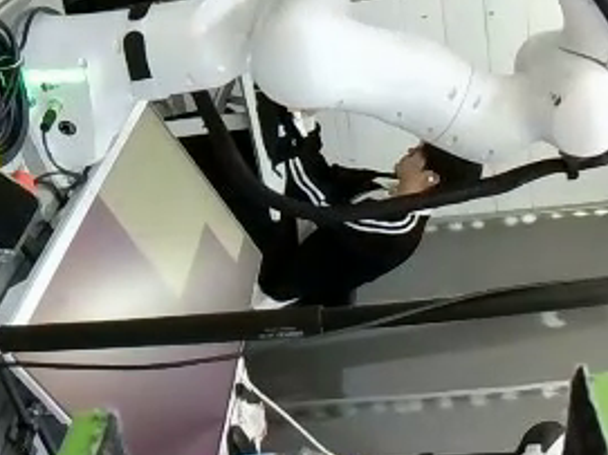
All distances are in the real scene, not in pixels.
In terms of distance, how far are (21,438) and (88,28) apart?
0.48m

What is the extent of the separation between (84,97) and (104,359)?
0.30 m

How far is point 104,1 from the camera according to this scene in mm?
2455

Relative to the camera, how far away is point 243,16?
0.88 m

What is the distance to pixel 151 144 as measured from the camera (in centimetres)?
116.4

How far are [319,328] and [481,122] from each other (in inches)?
12.97

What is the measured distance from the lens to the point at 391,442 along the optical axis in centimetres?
338.6

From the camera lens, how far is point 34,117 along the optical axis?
0.90m

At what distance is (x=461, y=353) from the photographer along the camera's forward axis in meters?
3.70

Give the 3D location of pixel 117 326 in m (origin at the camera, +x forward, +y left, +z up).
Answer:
(0.638, 0.148, -0.080)

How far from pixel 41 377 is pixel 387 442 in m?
2.81

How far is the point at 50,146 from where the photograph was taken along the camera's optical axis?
3.116ft

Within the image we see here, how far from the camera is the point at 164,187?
116.3cm

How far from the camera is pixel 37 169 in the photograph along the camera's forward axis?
0.93m

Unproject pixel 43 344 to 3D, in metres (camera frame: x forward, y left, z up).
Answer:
(0.642, 0.213, -0.098)

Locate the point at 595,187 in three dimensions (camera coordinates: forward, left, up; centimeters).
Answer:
(375.5, -141.1, 18.3)
